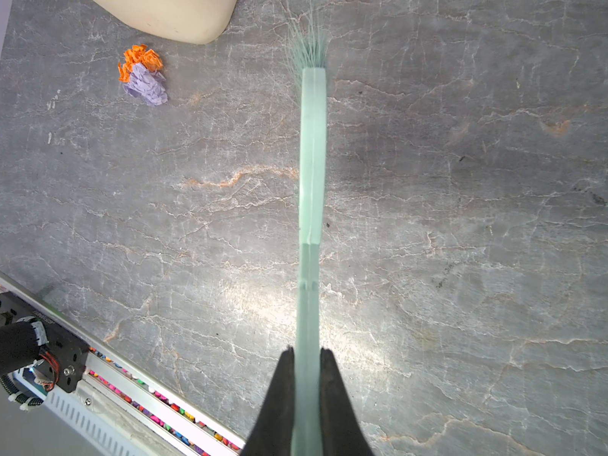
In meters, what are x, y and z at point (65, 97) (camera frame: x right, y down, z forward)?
(-0.366, -0.189, 0.388)

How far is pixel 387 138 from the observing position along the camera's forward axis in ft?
0.85

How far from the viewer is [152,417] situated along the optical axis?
1.166ft

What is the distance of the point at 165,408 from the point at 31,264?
31.4 centimetres

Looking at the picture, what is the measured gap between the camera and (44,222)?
405mm

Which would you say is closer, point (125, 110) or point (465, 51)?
point (465, 51)

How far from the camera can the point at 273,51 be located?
292 mm

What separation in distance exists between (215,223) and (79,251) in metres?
0.24

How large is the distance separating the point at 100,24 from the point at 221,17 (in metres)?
0.22

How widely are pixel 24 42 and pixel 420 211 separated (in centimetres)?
65.6

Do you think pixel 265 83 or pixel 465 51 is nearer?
pixel 465 51

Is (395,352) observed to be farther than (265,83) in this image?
No

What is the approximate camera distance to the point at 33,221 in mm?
412

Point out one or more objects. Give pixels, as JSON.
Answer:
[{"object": "green brush", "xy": [312, 158]}]

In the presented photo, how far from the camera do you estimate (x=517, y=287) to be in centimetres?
23.1

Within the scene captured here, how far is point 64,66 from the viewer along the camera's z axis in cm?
38.9

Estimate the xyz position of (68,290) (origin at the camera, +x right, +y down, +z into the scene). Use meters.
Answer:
(-0.356, 0.088, 0.391)

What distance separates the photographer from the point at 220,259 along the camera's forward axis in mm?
316
